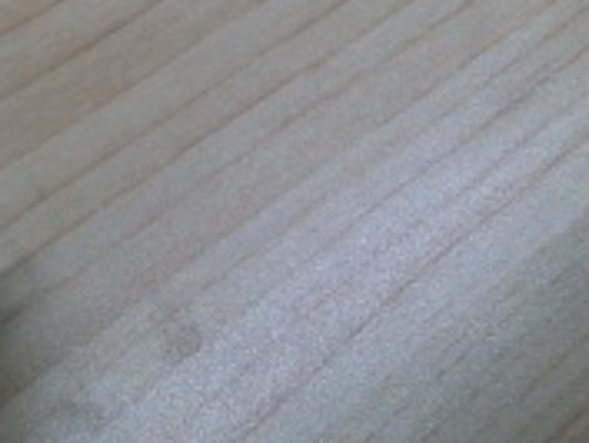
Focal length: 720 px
point x=44, y=11 further from lens than point x=530, y=411
(1) Yes
(2) No
-> (1)
point x=534, y=41 further from lens than point x=14, y=411
(1) Yes
(2) No
-> (1)
What depth does the camera see point x=217, y=354 at?
(1) 101 millimetres
(2) 35 millimetres
(3) 21 millimetres
(4) 59 millimetres
-> (1)
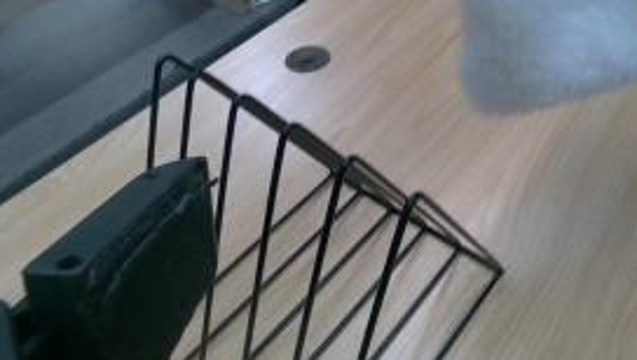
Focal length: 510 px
point x=567, y=244 further from lens than point x=71, y=36
(1) No
(2) Yes
-> (1)
point x=258, y=321 further from lens than point x=394, y=139
(1) No
(2) Yes
-> (1)
What depth does the camera see point x=439, y=337 at?
(1) 325 millimetres
(2) 150 millimetres
-> (1)
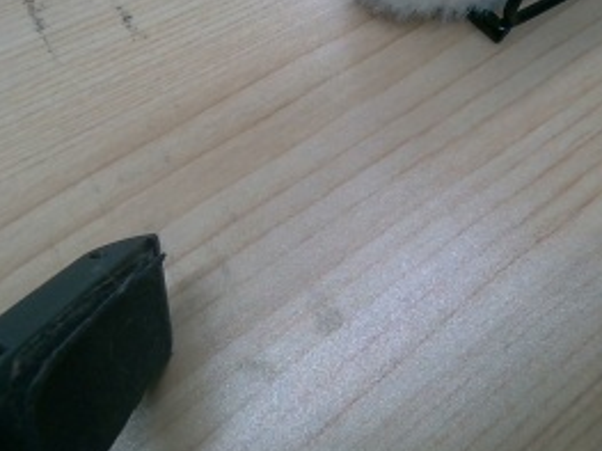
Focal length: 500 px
point x=561, y=442 further from lens than point x=172, y=179
(1) No
(2) Yes
-> (1)
What depth does the camera see point x=161, y=56 at?
(1) 137 millimetres
(2) 90 millimetres
(3) 59 millimetres
-> (1)
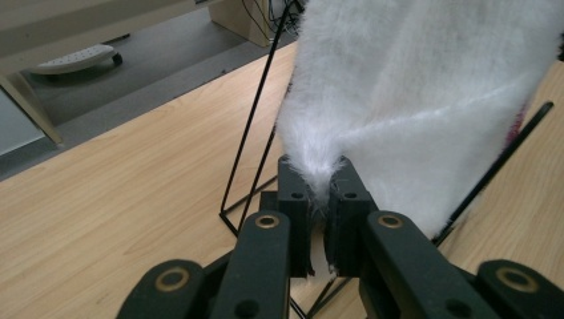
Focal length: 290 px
point x=81, y=261 further from lens than point x=111, y=13
(1) Yes
(2) No
-> (2)
What depth does the camera see point x=8, y=136 at?
(1) 3610 millimetres
(2) 6616 millimetres
(3) 1970 millimetres
(4) 1075 millimetres
-> (4)
